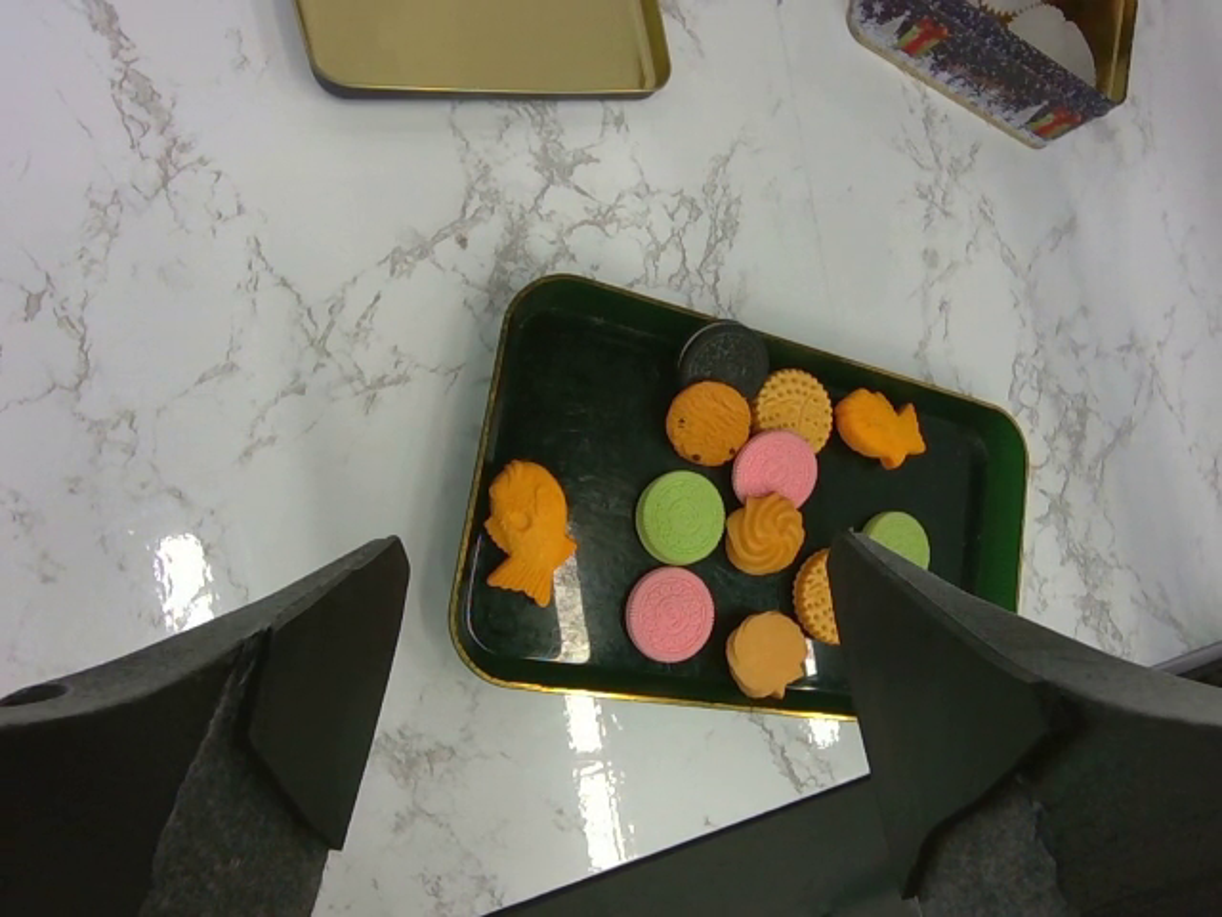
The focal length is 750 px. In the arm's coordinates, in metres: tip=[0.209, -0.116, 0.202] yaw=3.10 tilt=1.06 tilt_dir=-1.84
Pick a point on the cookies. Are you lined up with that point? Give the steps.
Cookies: at (745, 516)
Where the gripper would land if it went straight down: (466, 562)
Error right in the image ~ 0.134 m
Error up in the image ~ 0.021 m
Image right, in the arm's axes = (cos(yaw), sin(yaw)) = (cos(3.10), sin(3.10)) = (-0.999, 0.042)
Image up, in the arm's axes = (-sin(yaw), cos(yaw)) = (-0.042, -0.999)
Move = error right * image right + error up * image up = 0.134 * (-0.999, 0.042) + 0.021 * (-0.042, -0.999) = (-0.135, -0.015) m
Goal = tip + move = (0.209, -0.116) + (-0.135, -0.015) = (0.074, -0.131) m
Distance to move = sqrt((-0.135)**2 + (-0.015)**2) = 0.136 m
Lined up (within 0.02 m)? 0.136 >= 0.02, so no
